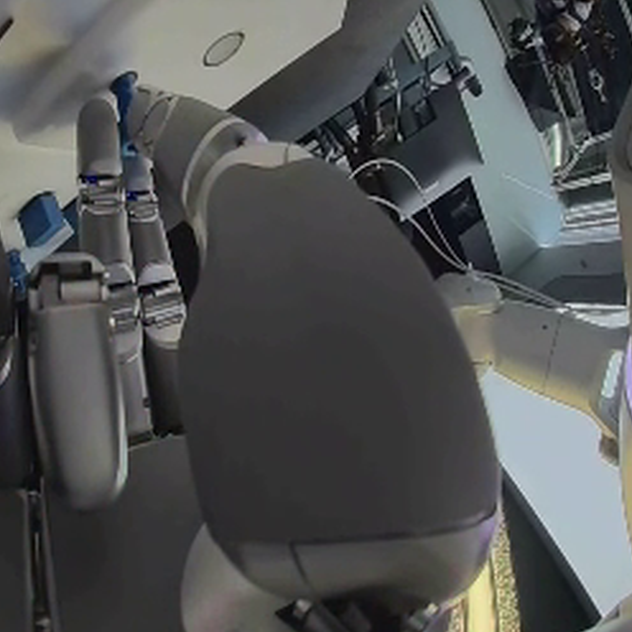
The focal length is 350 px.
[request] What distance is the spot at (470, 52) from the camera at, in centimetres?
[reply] Approximately 233.1 cm.
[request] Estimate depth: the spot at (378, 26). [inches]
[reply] 11.1 in, roughly.
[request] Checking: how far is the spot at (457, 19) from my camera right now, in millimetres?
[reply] Roughly 2267 mm.
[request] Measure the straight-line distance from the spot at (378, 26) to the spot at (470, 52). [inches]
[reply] Best guess: 108.6 in.
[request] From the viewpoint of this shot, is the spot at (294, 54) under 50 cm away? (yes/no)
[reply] Yes.
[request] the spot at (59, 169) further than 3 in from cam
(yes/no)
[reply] Yes.
